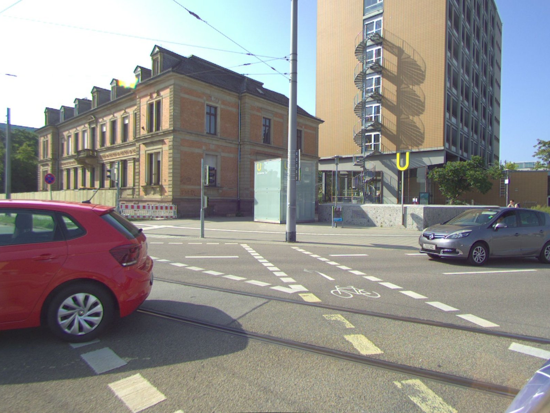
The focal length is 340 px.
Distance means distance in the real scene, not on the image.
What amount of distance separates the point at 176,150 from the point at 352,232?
50.8 feet

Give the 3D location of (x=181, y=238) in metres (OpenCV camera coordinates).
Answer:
(-4.14, 1.35, 15.06)

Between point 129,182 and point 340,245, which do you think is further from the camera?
point 129,182

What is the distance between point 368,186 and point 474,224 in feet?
118

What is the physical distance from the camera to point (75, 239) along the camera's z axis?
12.3 ft

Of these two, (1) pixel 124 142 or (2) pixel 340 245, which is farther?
(1) pixel 124 142

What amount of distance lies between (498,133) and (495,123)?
3.13 meters

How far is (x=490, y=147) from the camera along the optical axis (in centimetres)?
6022

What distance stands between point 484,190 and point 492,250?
1223 inches

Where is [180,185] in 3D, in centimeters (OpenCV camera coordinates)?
(-737, -156, 2671)

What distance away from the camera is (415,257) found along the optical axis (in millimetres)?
10692

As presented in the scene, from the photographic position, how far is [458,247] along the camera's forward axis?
9.59 meters

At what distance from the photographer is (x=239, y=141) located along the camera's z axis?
31.1m

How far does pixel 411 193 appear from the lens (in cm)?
4602

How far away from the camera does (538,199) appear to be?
123ft

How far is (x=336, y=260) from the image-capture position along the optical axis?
377 inches

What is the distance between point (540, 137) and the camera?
77.3 m

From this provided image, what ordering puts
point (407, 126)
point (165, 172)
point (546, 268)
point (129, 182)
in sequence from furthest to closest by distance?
point (407, 126)
point (129, 182)
point (165, 172)
point (546, 268)

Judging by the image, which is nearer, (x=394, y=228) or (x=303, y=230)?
(x=303, y=230)

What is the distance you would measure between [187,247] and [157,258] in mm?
2842

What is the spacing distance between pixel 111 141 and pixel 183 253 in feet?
98.6

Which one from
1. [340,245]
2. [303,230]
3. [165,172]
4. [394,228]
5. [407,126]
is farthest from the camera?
[407,126]

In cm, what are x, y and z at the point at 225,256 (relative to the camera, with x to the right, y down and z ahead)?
(-143, 139, 980)
